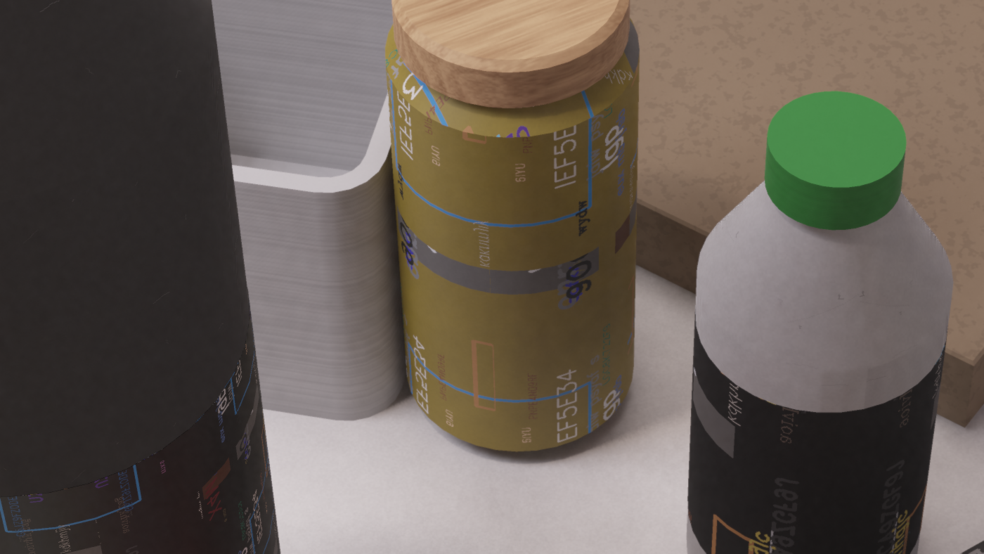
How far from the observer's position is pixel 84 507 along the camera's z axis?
0.555 metres

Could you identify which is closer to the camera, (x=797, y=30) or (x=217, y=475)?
(x=217, y=475)

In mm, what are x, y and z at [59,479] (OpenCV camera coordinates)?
(-81, 38, 548)

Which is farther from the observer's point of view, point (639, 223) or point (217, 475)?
point (639, 223)

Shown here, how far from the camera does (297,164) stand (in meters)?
0.826

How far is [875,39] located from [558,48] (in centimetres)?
19.1

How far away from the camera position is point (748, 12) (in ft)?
2.727

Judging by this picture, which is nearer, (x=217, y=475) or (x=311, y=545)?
(x=217, y=475)

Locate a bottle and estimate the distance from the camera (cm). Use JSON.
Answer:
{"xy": [818, 346], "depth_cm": 64.0}

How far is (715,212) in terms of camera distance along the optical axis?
2.548 ft

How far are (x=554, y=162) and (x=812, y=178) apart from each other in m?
0.076

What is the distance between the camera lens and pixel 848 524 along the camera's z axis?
0.682m

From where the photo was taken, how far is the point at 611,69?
67.5cm

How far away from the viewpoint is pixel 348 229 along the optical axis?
0.712 m

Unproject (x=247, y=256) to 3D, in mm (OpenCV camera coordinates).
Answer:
(-61, -5, 724)

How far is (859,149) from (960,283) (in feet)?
0.459

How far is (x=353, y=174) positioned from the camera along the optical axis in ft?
2.316

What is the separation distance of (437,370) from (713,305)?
0.351 feet
